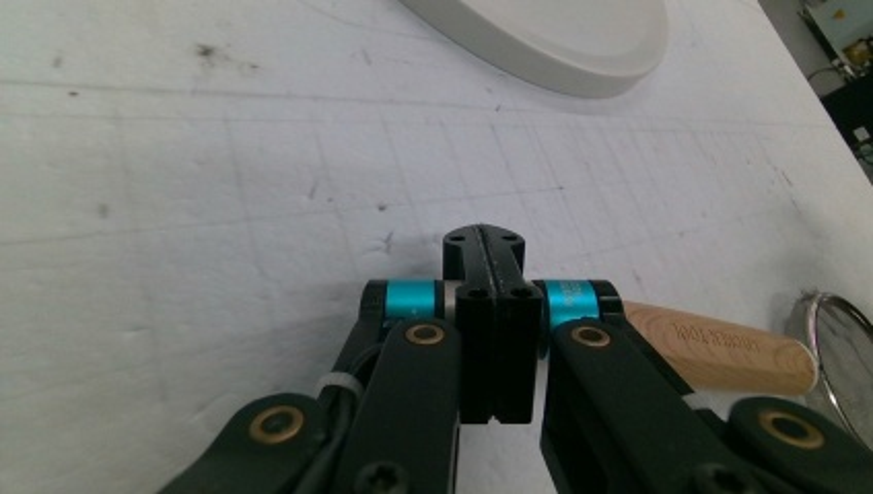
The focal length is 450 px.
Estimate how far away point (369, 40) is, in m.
0.128
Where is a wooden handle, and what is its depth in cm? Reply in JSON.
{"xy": [725, 355], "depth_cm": 11.3}
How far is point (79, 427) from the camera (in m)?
0.066
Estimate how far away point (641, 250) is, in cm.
15.8
